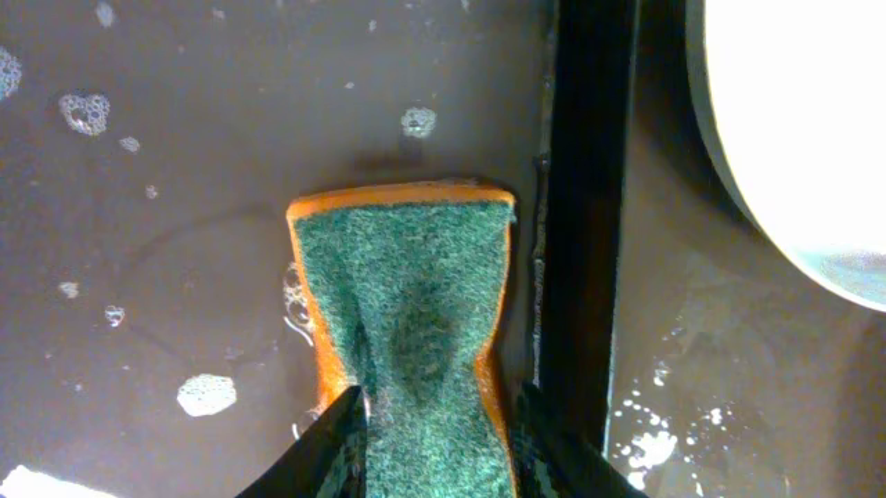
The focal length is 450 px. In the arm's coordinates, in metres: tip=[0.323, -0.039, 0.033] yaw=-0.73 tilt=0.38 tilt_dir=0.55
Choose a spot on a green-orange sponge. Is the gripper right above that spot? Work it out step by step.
Green-orange sponge: pixel (411, 296)
Spot straight below the gripper: (430, 369)
Error right in the image ~ -0.005 m
Error up in the image ~ 0.019 m
Image right, in the arm's axes = (cos(yaw), sin(yaw)) = (cos(-0.73), sin(-0.73)) = (0.745, -0.667)
Image up, in the arm's axes = (-sin(yaw), cos(yaw)) = (0.667, 0.745)
Move = error right * image right + error up * image up = -0.005 * (0.745, -0.667) + 0.019 * (0.667, 0.745) = (0.009, 0.017) m
Target = tip + move = (0.323, -0.039) + (0.009, 0.017) = (0.332, -0.022) m
Length of the move = sqrt(0.009**2 + 0.017**2) = 0.019 m
Lined up (within 0.02 m)? 0.019 < 0.02, so yes
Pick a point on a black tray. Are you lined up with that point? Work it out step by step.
Black tray: pixel (125, 291)
Spot straight below the gripper: (430, 369)
Error right in the image ~ -0.080 m
Error up in the image ~ 0.019 m
Image right, in the arm's axes = (cos(yaw), sin(yaw)) = (cos(-0.73), sin(-0.73)) = (0.745, -0.667)
Image up, in the arm's axes = (-sin(yaw), cos(yaw)) = (0.667, 0.745)
Move = error right * image right + error up * image up = -0.080 * (0.745, -0.667) + 0.019 * (0.667, 0.745) = (-0.047, 0.068) m
Target = tip + move = (0.323, -0.039) + (-0.047, 0.068) = (0.276, 0.029) m
Length of the move = sqrt((-0.047)**2 + 0.068**2) = 0.083 m
Lined up (within 0.02 m)? 0.083 >= 0.02, so no
